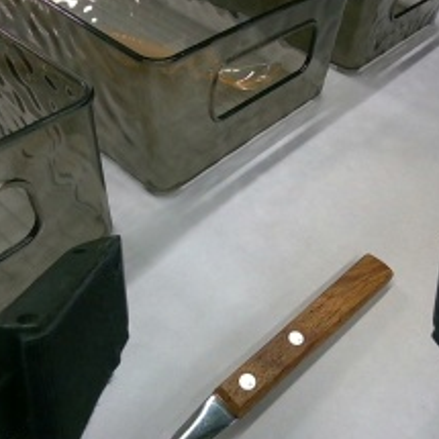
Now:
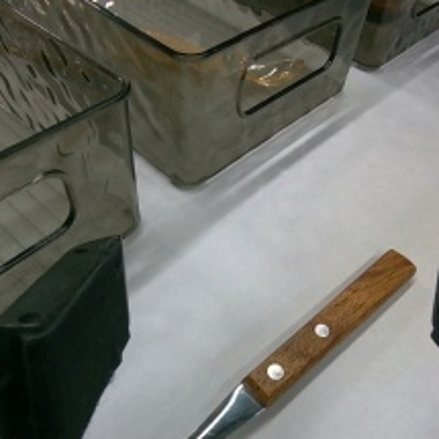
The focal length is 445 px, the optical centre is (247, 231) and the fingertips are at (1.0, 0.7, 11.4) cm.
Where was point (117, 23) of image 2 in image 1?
[83, 27]
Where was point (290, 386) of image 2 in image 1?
[263, 396]
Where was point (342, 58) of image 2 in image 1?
[319, 60]
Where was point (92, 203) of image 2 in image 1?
[61, 210]
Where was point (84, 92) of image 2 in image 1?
[50, 98]
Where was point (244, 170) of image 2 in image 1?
[219, 175]
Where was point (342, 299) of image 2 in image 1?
[317, 305]
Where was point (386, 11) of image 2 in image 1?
[363, 13]
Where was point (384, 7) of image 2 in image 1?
[361, 8]
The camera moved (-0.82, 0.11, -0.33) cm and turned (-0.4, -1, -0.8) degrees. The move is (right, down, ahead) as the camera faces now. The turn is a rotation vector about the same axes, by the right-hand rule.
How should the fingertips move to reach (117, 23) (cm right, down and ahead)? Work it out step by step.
Match in image 1: (83, 27)
Lens distortion: small
Without the rotation = (83, 27) rotated by (0.4, 1, 0.8) degrees = (94, 22)
Disparity in x = 94 - 117 = -23 px
Pixels from centre = 94 - 247 = -153 px
Depth = (focal length * move right - pixels from centre * move ahead) / disparity = (445 * (-0.82) - (-153) * (-0.33)) / (-23) = (-364.9 - 50.49) / (-23) = -415.39 / (-23) = 18.1 cm
Right of the camera = (x - centre x) * depth / focal length = (117 - 247) * 18.1 / 445 = -5.3 cm
Down from the camera = (y - centre y) * depth / focal length = (23 - 231) * 18.1 / 445 = -8.5 cm
From the fingertips = (right, down, depth) - fingertips = (-5.3, -8.5, 18.1) - (1.0, 0.7, 11.4) = (-6.3, -9.2, 6.7) cm
Would closing now pinch that exact spot? no
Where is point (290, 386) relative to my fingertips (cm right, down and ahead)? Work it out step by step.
Match in image 1: (263, 396)
Lens distortion: small
Without the rotation = (263, 396) rotated by (0.4, 1, 0.8) degrees = (268, 393)
Disparity in x = 268 - 290 = -22 px
Pixels from centre = 268 - 247 = 21 px
Depth = (focal length * move right - pixels from centre * move ahead) / disparity = (445 * (-0.82) - 21 * (-0.33)) / (-22) = (-364.9 - (-6.93)) / (-22) = -357.97 / (-22) = 16.3 cm
Right of the camera = (x - centre x) * depth / focal length = (290 - 247) * 16.3 / 445 = 1.6 cm
Down from the camera = (y - centre y) * depth / focal length = (386 - 231) * 16.3 / 445 = 5.7 cm
From the fingertips = (right, down, depth) - fingertips = (1.6, 5.7, 16.3) - (1.0, 0.7, 11.4) = (0.6, 5.0, 4.9) cm
Would closing now pinch that exact spot? no
